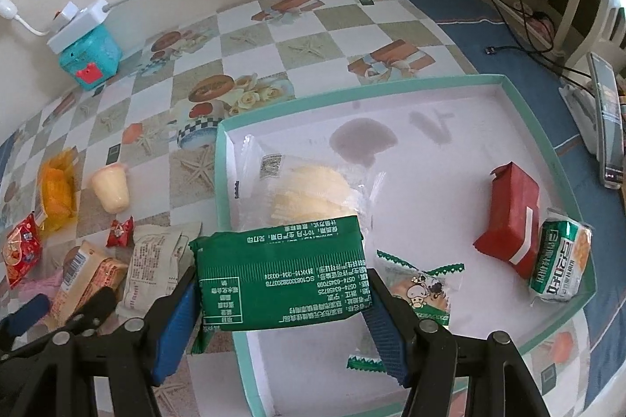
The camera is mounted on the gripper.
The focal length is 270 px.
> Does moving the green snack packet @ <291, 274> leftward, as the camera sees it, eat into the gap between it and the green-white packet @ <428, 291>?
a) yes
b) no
b) no
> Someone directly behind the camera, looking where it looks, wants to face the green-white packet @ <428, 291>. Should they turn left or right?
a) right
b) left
a) right
